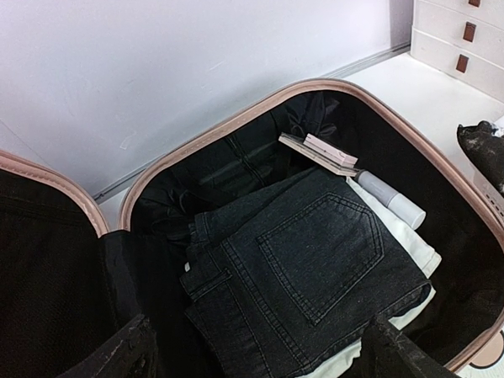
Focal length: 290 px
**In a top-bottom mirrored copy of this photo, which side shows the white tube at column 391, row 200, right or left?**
right

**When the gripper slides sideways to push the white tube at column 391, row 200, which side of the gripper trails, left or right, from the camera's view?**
left

